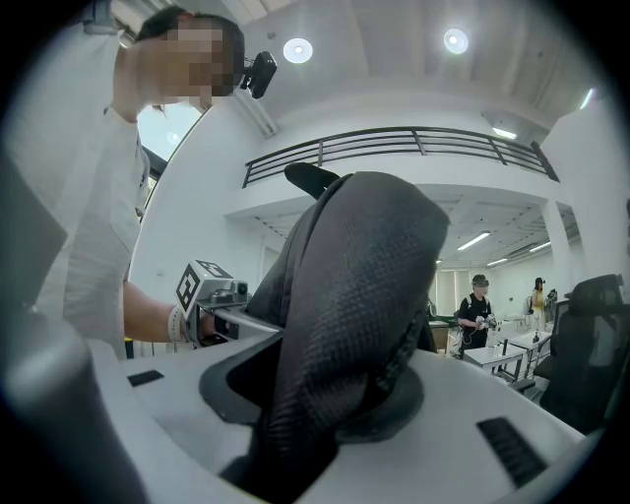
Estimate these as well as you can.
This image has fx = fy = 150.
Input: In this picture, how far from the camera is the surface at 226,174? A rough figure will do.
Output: 2.4 m
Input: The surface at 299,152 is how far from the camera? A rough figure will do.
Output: 2.4 m
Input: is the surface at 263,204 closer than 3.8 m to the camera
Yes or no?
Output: Yes
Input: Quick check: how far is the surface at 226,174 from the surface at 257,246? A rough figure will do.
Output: 1.7 m
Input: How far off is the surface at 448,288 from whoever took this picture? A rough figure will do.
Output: 5.1 m
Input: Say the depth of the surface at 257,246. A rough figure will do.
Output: 3.3 m
